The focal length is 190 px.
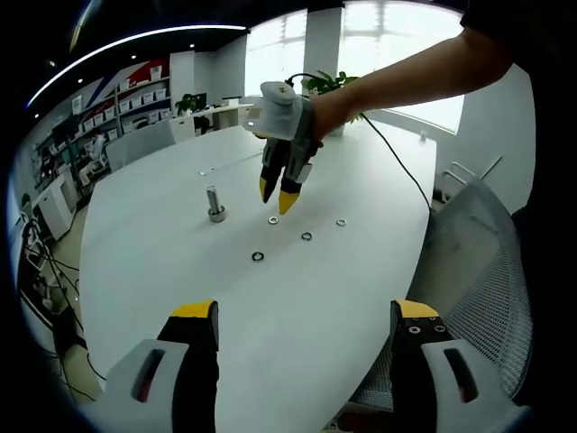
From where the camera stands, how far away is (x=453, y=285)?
0.209 m

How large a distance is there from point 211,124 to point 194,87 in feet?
7.224

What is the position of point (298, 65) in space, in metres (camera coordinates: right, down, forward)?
(-0.026, -2.778, 2.586)

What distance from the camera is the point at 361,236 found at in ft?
1.075

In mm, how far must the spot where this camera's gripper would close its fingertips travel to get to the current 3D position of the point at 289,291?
128

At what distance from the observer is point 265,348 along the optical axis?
0.174 metres

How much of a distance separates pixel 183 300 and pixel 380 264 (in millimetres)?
296

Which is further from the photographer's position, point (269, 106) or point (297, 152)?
point (297, 152)

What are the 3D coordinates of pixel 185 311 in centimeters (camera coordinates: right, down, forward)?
(-6.4, 5.1, 8.3)

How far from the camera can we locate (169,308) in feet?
0.631

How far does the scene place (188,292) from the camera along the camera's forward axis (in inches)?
8.63

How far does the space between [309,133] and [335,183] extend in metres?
0.251

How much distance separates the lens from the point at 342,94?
9.00 inches

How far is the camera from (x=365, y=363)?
0.527 feet

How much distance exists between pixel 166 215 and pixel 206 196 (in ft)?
0.360

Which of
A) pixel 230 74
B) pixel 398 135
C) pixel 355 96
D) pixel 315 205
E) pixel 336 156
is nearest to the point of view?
pixel 355 96

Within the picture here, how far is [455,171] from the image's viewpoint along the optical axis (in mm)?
1445

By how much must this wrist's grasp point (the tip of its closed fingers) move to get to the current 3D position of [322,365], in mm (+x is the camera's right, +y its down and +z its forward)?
(20, 98, 45)

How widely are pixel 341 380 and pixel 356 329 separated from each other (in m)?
0.067

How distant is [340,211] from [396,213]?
13.4cm

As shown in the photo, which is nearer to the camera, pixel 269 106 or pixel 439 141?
pixel 269 106

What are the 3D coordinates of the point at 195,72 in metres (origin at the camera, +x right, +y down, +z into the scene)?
(-2.834, -3.986, 3.379)

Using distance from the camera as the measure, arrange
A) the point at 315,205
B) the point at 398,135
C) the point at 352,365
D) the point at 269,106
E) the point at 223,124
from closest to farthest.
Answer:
1. the point at 352,365
2. the point at 269,106
3. the point at 315,205
4. the point at 398,135
5. the point at 223,124

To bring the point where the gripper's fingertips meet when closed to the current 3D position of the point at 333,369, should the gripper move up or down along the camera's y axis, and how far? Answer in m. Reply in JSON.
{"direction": "down", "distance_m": 0.102}

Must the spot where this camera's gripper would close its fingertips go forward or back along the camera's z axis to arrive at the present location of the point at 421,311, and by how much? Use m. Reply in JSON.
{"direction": "back", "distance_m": 0.032}

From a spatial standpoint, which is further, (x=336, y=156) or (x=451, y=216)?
(x=336, y=156)

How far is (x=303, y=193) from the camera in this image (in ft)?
1.425
